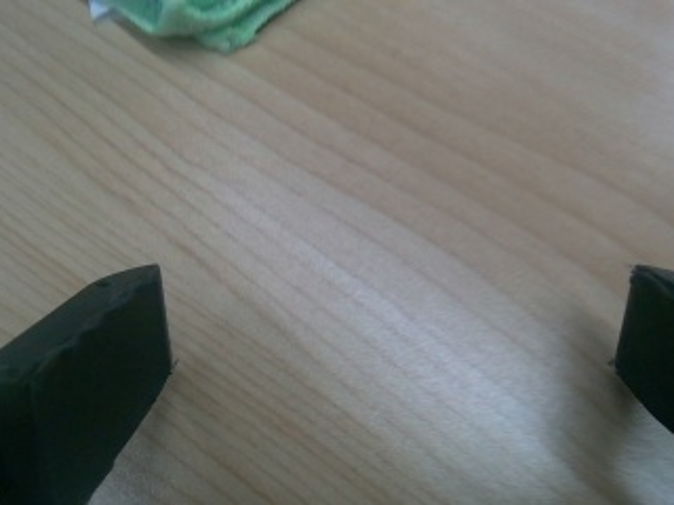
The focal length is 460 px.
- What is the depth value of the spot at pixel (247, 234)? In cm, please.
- I'd estimate 11.6 centimeters.
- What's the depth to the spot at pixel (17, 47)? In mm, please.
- I'd estimate 150 millimeters.
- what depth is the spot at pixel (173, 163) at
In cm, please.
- I'd estimate 12.7 centimeters.
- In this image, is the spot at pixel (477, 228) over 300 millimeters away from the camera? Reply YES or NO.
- NO
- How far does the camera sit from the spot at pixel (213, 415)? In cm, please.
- I'd say 9.8 centimeters.
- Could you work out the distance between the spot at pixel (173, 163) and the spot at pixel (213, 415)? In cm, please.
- Best guess: 6.9 centimeters.
